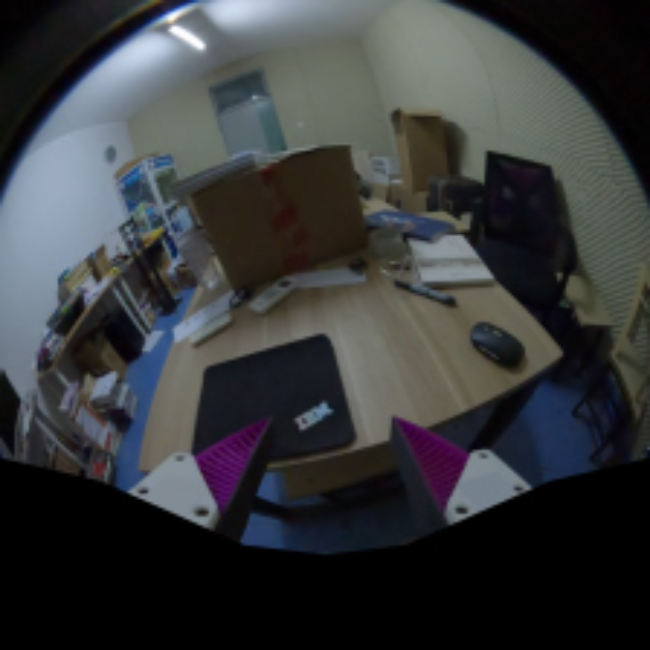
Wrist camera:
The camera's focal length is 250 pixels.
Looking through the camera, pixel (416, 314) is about 0.457 meters away.
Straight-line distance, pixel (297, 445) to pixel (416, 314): 0.312 meters.
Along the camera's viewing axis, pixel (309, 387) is 0.382 meters out.
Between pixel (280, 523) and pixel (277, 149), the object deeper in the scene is pixel (277, 149).
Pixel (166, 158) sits 2.506 meters from the camera.
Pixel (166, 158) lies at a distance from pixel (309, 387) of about 4.017 meters.
